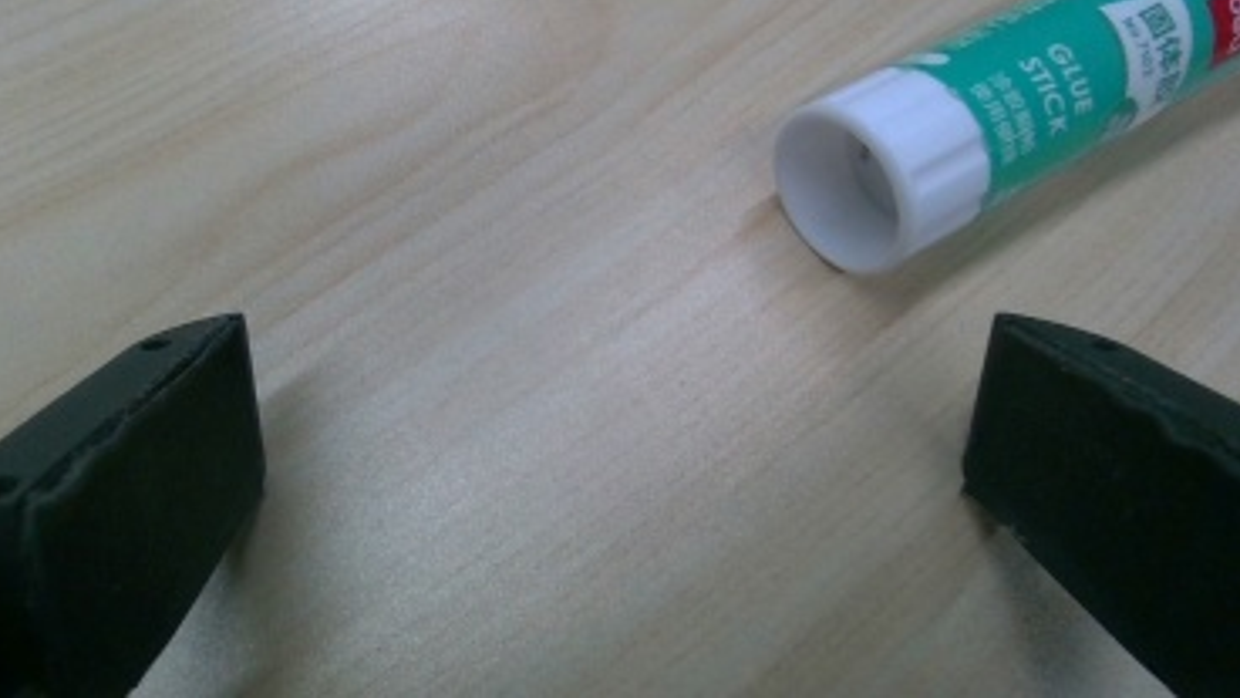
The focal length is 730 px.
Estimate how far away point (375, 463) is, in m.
0.101
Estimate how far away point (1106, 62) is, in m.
0.100
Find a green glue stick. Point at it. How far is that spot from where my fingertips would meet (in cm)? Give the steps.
Where the fingertips would meet: pixel (601, 342), depth ≈ 11.4 cm
Green glue stick: pixel (924, 143), depth ≈ 9.3 cm
Forward = object depth - fingertip depth = 9.3 - 11.4 = -2.1 cm
Right of the fingertips ≈ 4.0 cm
Down from the fingertips ≈ -2.7 cm
Straight-line distance = √(forward² + right² + down²) = √((-2.1)² + 4.0² + (-2.7)²) = 5.3 cm
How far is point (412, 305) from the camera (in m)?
0.112
